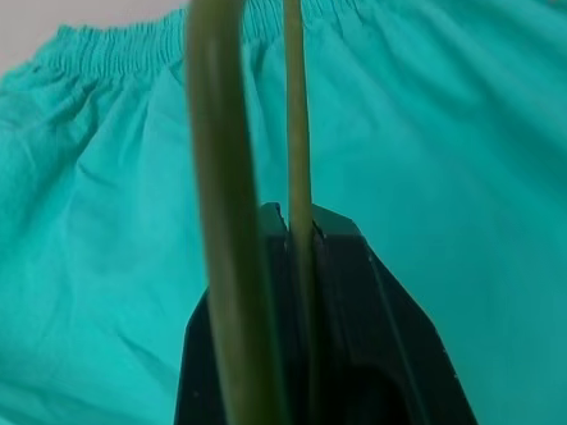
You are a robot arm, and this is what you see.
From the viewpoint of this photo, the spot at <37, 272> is 20.4 cm away.
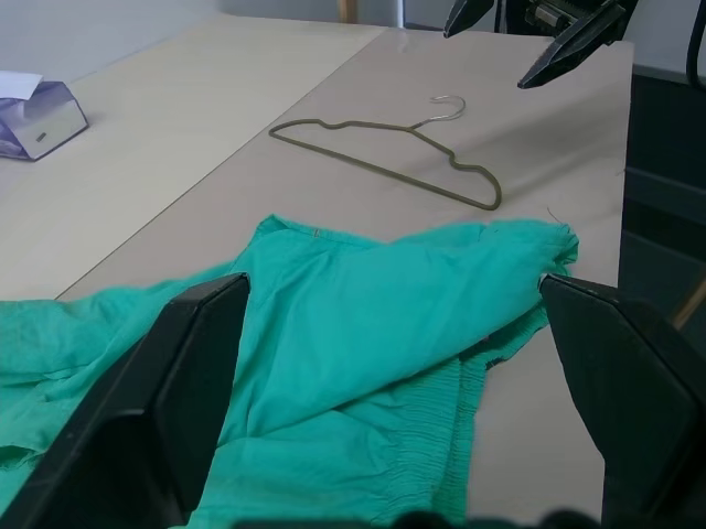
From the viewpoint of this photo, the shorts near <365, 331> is 24.1 cm away.
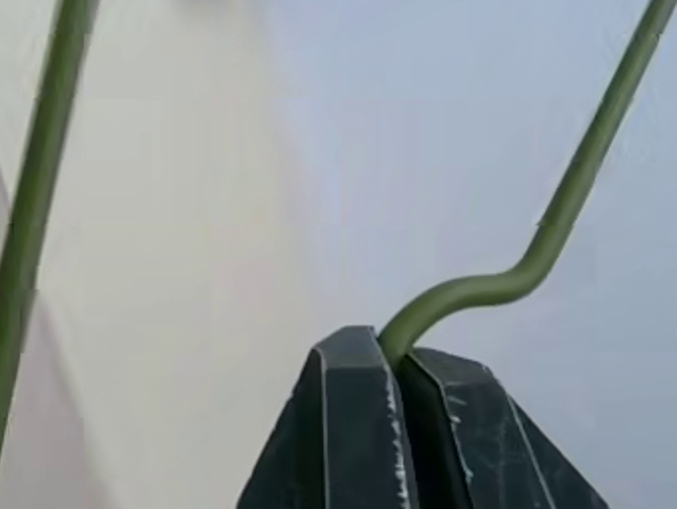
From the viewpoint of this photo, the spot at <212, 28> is 55.7 cm away.
